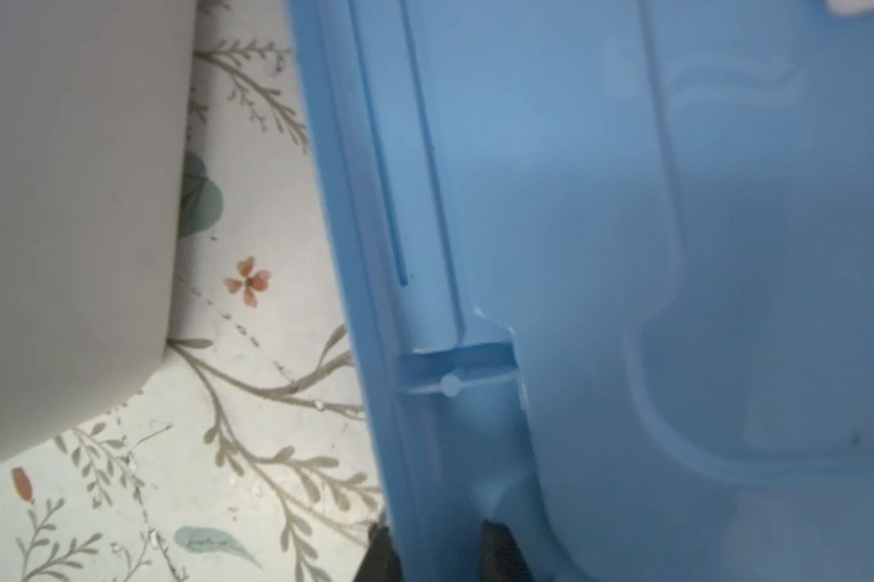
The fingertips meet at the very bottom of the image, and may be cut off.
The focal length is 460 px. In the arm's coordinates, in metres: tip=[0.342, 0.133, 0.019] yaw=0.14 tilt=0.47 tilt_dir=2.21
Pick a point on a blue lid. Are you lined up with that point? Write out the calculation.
Blue lid: at (716, 223)
Where the gripper would land: (437, 550)
Error right in the picture ≈ 0.050 m
Error up in the picture ≈ 0.063 m
Picture right, in the arm's axes = (cos(yaw), sin(yaw)) = (cos(0.14), sin(0.14)) = (0.990, 0.140)
Picture up, in the arm's axes = (-sin(yaw), cos(yaw)) = (-0.140, 0.990)
Move = error right * picture right + error up * picture up = 0.050 * (0.990, 0.140) + 0.063 * (-0.140, 0.990) = (0.041, 0.069) m
Goal = tip + move = (0.342, 0.133) + (0.041, 0.069) = (0.383, 0.202) m
Length of the move = sqrt(0.041^2 + 0.069^2) = 0.080 m
Lined up (within 0.02 m)? 0.080 >= 0.02, so no
